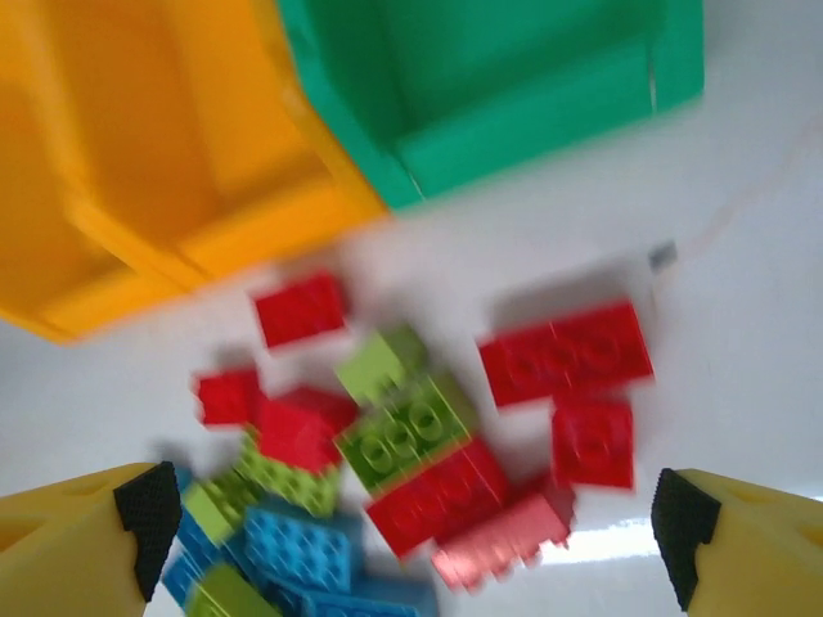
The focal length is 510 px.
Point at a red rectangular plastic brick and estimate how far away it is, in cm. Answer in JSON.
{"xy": [304, 309], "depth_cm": 24.8}
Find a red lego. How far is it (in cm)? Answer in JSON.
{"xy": [587, 352], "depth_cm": 20.0}
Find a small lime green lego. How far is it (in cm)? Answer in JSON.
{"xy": [392, 354], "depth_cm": 22.4}
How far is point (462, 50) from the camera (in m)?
0.223
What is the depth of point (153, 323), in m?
0.320
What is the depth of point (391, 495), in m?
0.242
